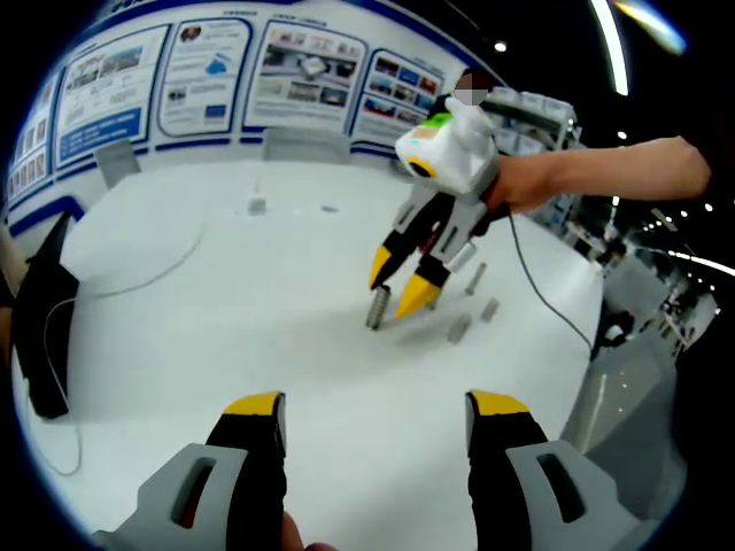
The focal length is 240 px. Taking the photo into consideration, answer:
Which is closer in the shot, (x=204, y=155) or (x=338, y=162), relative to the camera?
(x=338, y=162)

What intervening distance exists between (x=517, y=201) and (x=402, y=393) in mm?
221

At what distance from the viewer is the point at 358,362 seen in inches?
9.18

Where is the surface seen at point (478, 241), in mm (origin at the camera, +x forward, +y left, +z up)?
(642, -304, 113)

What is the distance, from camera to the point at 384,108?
2.010 m

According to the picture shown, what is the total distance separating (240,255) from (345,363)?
0.735ft

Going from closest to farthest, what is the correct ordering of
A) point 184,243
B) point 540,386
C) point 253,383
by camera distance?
1. point 253,383
2. point 540,386
3. point 184,243

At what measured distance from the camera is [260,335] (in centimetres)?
22.6

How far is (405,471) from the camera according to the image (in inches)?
5.92

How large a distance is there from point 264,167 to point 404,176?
631mm

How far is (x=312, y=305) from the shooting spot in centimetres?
28.1

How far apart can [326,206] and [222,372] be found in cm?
45.7

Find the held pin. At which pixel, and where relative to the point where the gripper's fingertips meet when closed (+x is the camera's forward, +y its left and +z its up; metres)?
(378, 309), offset (0.140, -0.004, 0.029)

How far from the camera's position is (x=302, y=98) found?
1591 millimetres

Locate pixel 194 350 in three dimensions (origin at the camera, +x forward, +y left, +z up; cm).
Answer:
(18.4, 17.2, -6.8)

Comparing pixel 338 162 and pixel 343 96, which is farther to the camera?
pixel 343 96

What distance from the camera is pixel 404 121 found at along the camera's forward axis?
2.219 metres

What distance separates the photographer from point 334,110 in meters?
1.814
